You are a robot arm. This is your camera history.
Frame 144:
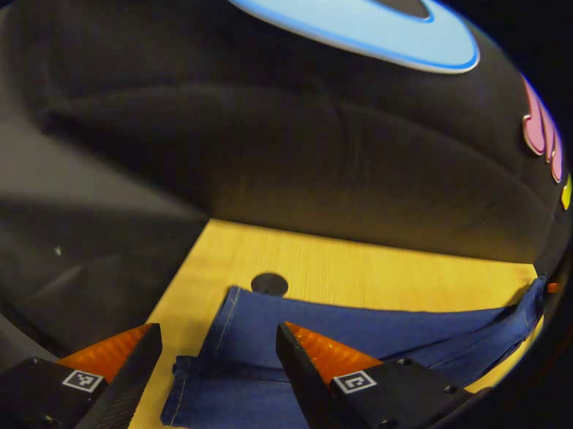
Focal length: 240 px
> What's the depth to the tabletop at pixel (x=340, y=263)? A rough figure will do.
0.42 meters
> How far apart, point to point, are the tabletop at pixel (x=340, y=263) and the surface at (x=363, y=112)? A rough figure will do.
0.30 meters
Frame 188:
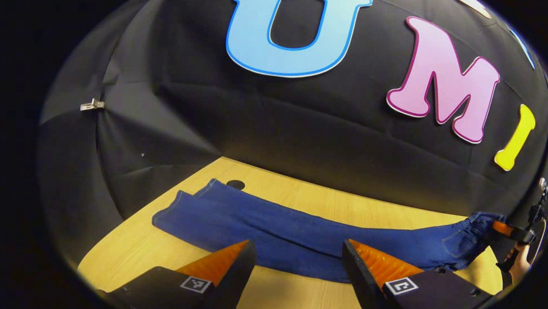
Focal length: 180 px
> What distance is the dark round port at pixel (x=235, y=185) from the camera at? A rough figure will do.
0.55 meters
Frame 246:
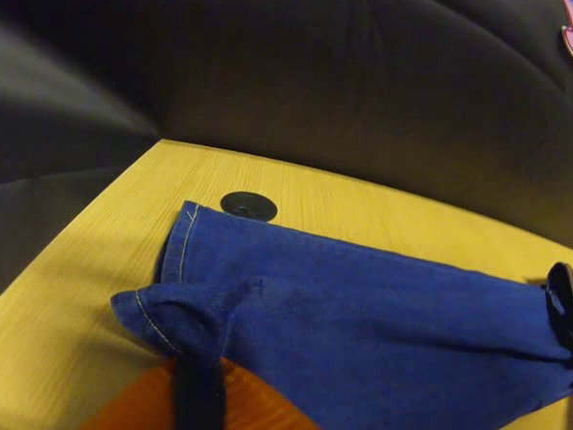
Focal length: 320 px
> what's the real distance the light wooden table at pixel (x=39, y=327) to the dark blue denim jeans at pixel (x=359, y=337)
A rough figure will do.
0.21 meters
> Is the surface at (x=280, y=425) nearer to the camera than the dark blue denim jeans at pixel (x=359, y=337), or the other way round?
The surface at (x=280, y=425)
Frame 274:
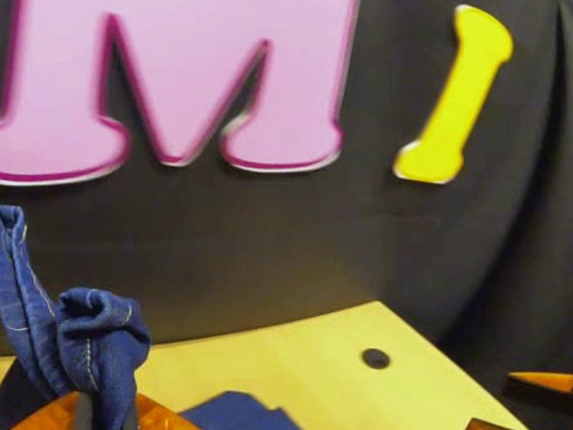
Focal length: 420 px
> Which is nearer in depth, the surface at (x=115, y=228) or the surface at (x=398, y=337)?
The surface at (x=115, y=228)
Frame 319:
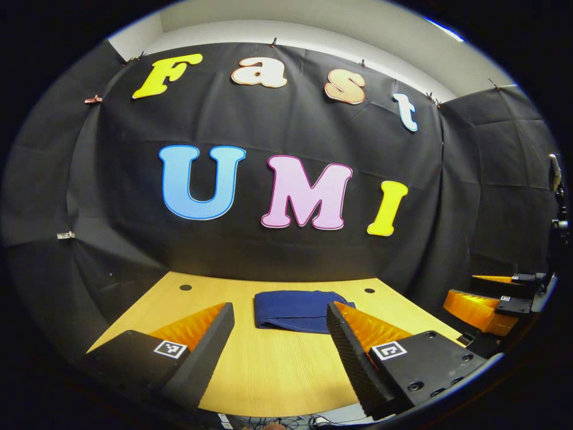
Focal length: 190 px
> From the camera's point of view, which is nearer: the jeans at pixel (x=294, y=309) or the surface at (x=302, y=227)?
The jeans at pixel (x=294, y=309)
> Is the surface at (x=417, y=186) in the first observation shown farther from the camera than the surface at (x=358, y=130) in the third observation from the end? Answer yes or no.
No
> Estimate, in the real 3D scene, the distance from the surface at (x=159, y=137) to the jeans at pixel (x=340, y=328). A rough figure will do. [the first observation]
0.38 meters
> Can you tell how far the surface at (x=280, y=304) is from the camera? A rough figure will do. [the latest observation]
0.66 meters
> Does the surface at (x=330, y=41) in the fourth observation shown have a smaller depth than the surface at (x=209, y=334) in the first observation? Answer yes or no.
No
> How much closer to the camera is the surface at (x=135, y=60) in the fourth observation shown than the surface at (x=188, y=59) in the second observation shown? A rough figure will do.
0.17 meters
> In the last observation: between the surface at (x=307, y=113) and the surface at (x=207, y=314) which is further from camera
The surface at (x=307, y=113)
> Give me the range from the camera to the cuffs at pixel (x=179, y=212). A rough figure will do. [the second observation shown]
0.37 meters
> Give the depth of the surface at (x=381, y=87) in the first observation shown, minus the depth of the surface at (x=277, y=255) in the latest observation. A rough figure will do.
-0.63 meters
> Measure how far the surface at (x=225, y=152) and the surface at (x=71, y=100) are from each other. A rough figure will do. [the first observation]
0.25 meters
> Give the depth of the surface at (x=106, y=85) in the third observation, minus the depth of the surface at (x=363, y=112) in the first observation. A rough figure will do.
0.10 meters
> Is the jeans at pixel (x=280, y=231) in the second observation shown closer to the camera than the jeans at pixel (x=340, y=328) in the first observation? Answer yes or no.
No
